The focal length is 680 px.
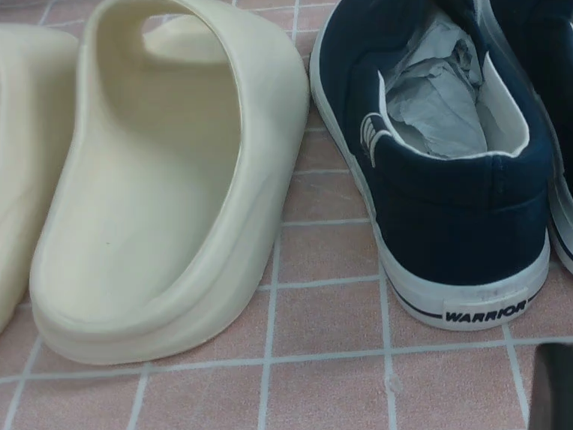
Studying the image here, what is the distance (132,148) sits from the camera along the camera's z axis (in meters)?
0.357

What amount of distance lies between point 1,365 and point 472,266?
20.3cm

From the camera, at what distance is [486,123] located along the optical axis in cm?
29.8

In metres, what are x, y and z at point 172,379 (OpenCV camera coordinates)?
(-0.046, 0.067, 0.283)

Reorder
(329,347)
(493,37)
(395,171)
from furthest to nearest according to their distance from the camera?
1. (493,37)
2. (329,347)
3. (395,171)

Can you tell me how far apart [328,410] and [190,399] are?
57 millimetres

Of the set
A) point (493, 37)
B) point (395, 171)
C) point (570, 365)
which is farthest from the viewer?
point (493, 37)

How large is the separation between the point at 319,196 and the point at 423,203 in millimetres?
114

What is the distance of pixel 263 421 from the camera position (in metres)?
0.262

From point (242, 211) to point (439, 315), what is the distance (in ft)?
0.317

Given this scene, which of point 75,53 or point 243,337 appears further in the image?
point 75,53

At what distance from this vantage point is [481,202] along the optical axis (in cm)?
23.4

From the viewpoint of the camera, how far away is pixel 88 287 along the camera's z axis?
11.65 inches

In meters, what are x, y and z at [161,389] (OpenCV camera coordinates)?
(-0.050, 0.071, 0.281)

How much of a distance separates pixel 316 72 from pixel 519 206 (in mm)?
208

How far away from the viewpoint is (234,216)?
29.6 centimetres

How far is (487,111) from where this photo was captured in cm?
29.6

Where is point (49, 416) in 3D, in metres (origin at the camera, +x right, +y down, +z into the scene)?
(-0.094, 0.080, 0.281)

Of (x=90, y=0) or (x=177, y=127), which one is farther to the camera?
(x=90, y=0)

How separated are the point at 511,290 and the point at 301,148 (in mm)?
162

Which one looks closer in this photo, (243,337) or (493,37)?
(243,337)

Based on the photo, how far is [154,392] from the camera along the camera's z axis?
281 millimetres

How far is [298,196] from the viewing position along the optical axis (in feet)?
1.165
